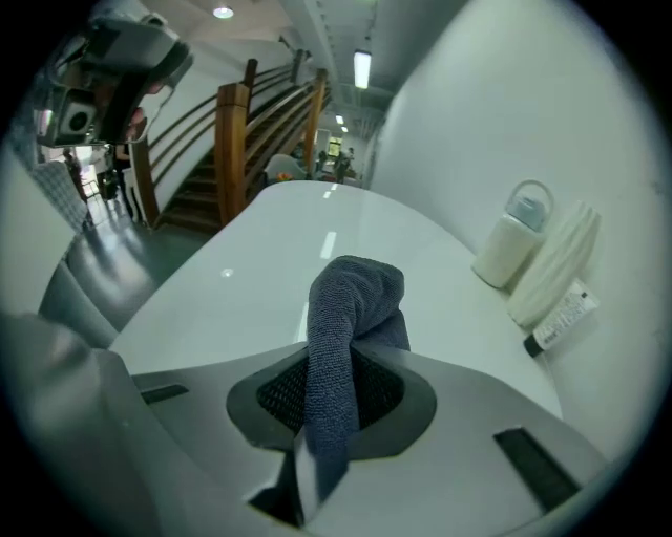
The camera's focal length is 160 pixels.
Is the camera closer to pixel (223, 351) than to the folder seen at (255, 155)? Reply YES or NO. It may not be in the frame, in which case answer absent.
absent
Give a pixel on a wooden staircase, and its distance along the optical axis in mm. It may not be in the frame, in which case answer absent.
(236, 136), 791 millimeters
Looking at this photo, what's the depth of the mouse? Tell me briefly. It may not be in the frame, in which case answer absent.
absent
